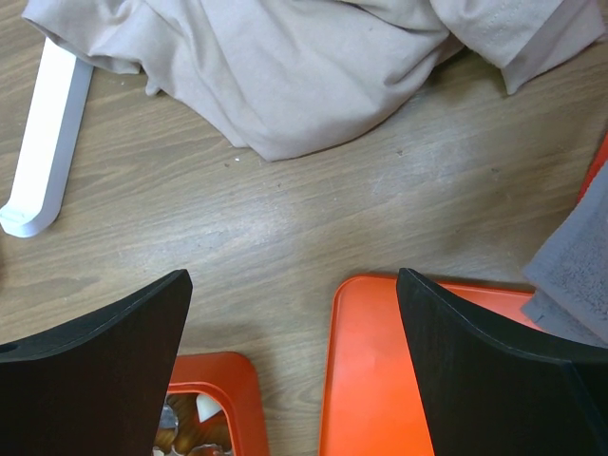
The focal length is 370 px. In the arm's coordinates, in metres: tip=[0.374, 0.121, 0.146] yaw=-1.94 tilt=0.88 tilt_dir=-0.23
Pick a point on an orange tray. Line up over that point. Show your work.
Orange tray: at (372, 415)
Going straight down, the gripper lands at: (326, 256)
Error right in the image ≈ 0.034 m
Error up in the image ≈ -0.119 m
Image right, in the arm's axes = (cos(yaw), sin(yaw)) = (cos(-1.94), sin(-1.94)) = (-0.361, -0.933)
Image up, in the arm's axes = (-sin(yaw), cos(yaw)) = (0.933, -0.361)
Move = error right · image right + error up · image up = 0.034 · (-0.361, -0.933) + (-0.119) · (0.933, -0.361) = (-0.123, 0.011) m
Goal = tip + move = (0.374, 0.121) + (-0.123, 0.011) = (0.251, 0.132) m
Length of the move = √((-0.123)² + 0.011²) = 0.123 m
Already lined up (within 0.02 m)? 0.123 ≥ 0.02, so no
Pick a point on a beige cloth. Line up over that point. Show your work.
Beige cloth: at (292, 76)
Going straight down, the gripper lands at: (326, 256)
Error right in the image ≈ -0.016 m
Error up in the image ≈ 0.120 m
Image right, in the arm's axes = (cos(yaw), sin(yaw)) = (cos(-1.94), sin(-1.94)) = (-0.361, -0.933)
Image up, in the arm's axes = (-sin(yaw), cos(yaw)) = (0.933, -0.361)
Move = error right · image right + error up · image up = -0.016 · (-0.361, -0.933) + 0.120 · (0.933, -0.361) = (0.118, -0.028) m
Goal = tip + move = (0.374, 0.121) + (0.118, -0.028) = (0.492, 0.093) m
Length of the move = √(0.118² + (-0.028)²) = 0.121 m
Already lined up (within 0.02 m)? 0.121 ≥ 0.02, so no
